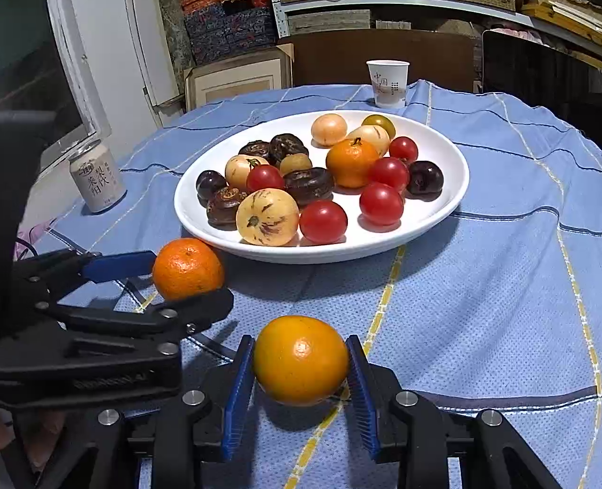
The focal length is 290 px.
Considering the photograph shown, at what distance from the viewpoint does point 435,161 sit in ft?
0.79

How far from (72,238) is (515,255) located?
47.0 centimetres

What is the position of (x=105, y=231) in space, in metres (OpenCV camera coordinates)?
(-0.230, -0.020, 0.288)

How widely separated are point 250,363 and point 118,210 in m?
0.33

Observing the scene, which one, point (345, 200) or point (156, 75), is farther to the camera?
point (156, 75)

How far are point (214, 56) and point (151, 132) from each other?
22.31 inches

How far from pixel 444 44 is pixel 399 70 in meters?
0.90

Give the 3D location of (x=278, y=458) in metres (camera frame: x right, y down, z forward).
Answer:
(-0.010, 0.096, 0.106)

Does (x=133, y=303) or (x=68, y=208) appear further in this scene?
(x=68, y=208)

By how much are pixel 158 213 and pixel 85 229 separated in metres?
0.14

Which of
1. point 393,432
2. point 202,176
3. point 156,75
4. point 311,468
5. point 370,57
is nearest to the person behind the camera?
point 393,432

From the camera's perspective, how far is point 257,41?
4.138 feet

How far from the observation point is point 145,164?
1.344ft

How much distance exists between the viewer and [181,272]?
163mm

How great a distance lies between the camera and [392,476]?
9.1cm

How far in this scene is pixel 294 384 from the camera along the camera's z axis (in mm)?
96

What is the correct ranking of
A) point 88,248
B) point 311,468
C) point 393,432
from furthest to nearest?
point 88,248 → point 311,468 → point 393,432

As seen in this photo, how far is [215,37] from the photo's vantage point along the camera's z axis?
1.30 meters

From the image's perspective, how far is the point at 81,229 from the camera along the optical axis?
12.17 inches

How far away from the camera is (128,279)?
212 millimetres

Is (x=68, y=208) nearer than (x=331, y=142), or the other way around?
(x=331, y=142)

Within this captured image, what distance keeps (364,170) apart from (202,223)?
0.14 metres

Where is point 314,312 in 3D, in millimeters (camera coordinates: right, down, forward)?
(8, 39, 166)
